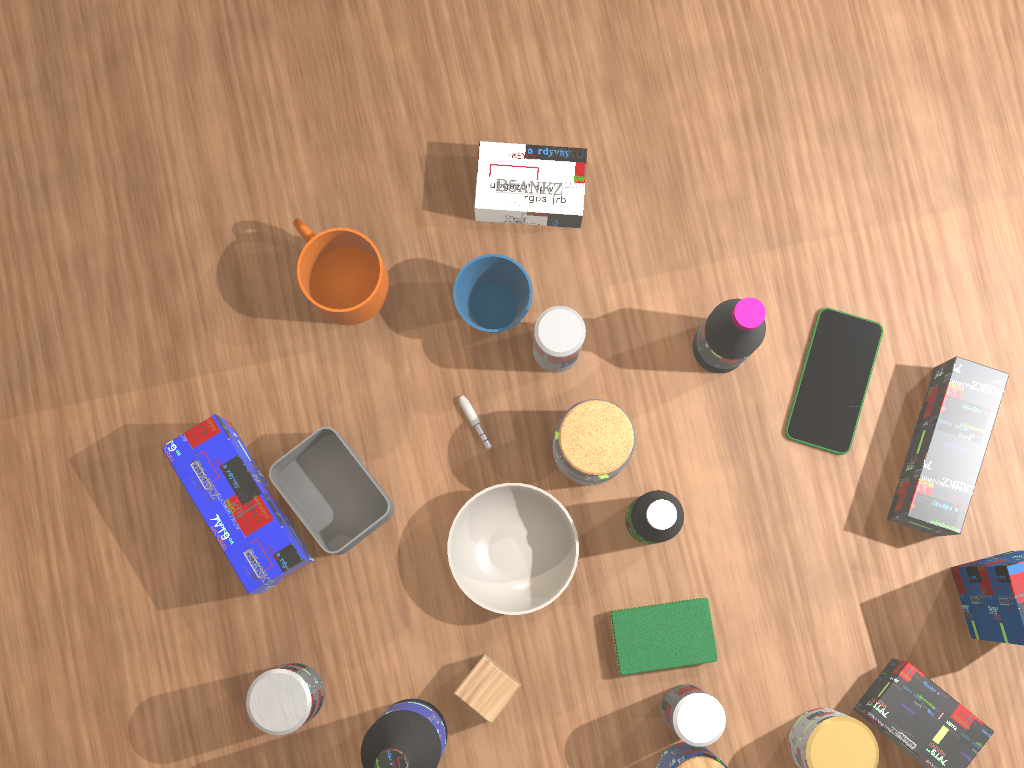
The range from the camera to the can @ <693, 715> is 5.2 feet.
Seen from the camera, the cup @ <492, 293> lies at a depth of 5.8 feet.
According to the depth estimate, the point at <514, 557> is 5.7 feet from the camera.
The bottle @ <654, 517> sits 5.3 feet from the camera.
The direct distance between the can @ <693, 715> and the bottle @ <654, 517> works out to 0.7 feet.
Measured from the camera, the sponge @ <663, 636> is 5.6 feet away.
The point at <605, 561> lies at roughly 5.7 feet from the camera.
